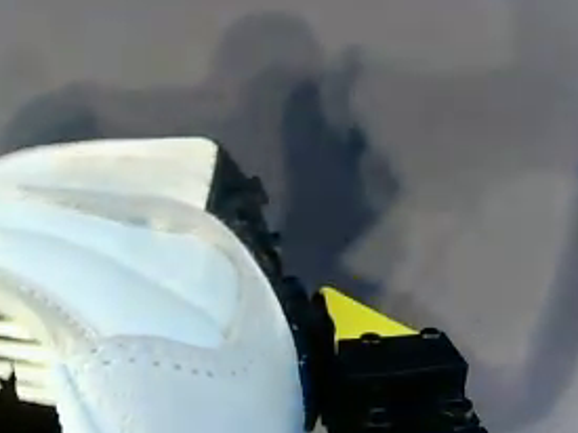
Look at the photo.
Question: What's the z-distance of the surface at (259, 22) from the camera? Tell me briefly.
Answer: Depth: 38.4 cm.

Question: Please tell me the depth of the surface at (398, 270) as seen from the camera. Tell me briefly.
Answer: Looks like 45.2 cm.

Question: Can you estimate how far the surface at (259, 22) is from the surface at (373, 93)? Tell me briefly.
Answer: They're about 12.7 cm apart.

